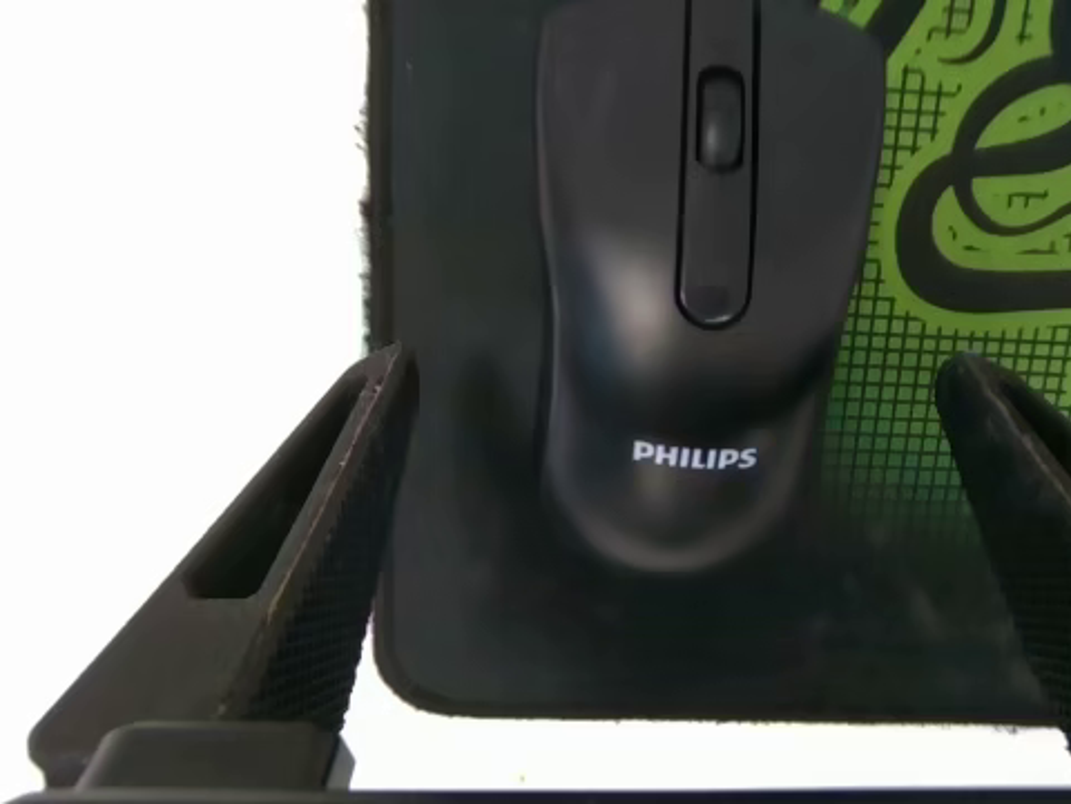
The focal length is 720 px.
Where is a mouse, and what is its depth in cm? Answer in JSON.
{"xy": [710, 97], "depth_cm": 10.7}
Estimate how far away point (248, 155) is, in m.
0.14
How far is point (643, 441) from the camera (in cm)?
11.6
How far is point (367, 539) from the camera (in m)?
0.10
